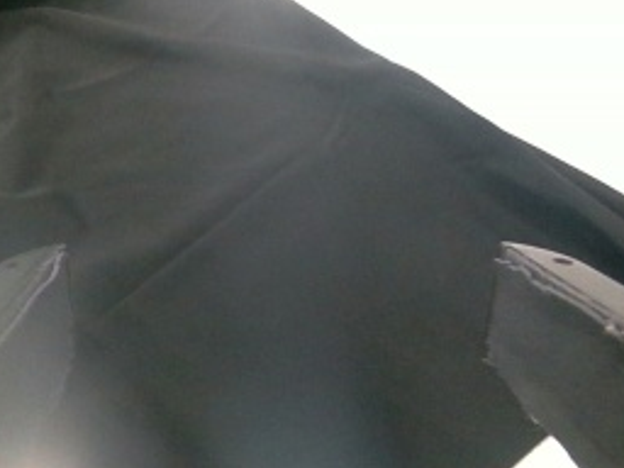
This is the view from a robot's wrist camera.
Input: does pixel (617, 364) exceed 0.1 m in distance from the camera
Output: nope
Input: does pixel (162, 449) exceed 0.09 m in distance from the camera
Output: yep
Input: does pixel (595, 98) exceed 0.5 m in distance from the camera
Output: nope
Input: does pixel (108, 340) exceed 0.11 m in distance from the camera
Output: yep
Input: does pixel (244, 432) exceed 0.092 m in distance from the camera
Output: yep
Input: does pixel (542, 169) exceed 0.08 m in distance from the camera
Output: yep
